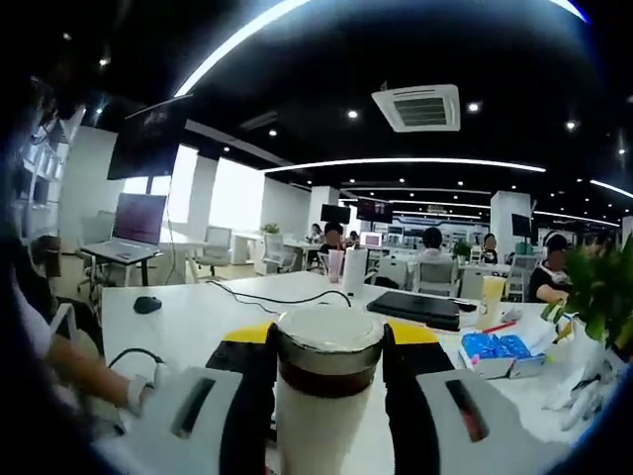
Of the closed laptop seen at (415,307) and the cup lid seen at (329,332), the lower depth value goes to the cup lid.
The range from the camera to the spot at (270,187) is 19.1 feet.
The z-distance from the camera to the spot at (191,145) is 12.3 feet.
